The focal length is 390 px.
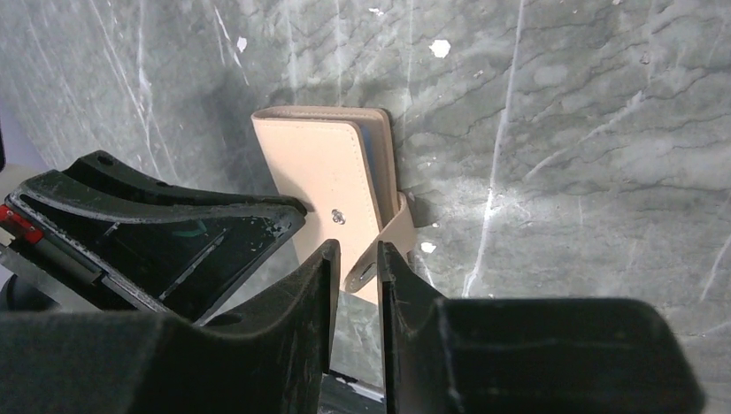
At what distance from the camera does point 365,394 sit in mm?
314

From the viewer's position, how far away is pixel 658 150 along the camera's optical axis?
11.6 centimetres

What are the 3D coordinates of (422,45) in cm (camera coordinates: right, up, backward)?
(2.2, 6.1, -14.3)

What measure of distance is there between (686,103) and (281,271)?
25.7cm

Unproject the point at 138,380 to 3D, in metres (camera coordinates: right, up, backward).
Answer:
(-0.018, -0.014, -0.031)

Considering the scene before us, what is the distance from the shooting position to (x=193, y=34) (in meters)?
0.22

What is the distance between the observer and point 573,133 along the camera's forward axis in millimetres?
127

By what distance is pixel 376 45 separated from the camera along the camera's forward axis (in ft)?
0.51

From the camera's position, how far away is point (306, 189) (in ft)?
0.65

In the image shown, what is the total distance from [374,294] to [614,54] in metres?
0.17

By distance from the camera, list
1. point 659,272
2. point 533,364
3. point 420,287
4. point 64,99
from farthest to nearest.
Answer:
point 64,99
point 659,272
point 420,287
point 533,364

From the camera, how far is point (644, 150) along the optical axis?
118 mm

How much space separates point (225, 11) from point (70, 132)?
1.105 ft

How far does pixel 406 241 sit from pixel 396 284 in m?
0.09

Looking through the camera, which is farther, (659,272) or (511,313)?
(659,272)

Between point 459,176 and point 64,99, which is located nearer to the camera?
point 459,176

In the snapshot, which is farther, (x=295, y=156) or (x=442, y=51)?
(x=295, y=156)

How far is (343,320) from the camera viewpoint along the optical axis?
0.909ft

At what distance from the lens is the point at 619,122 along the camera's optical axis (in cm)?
11.8

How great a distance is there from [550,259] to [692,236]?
1.86 inches

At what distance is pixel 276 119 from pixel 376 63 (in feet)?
0.19

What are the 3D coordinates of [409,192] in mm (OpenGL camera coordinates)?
(21, 7, -182)

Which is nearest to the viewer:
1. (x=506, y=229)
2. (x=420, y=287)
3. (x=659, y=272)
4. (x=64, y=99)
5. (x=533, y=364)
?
(x=533, y=364)
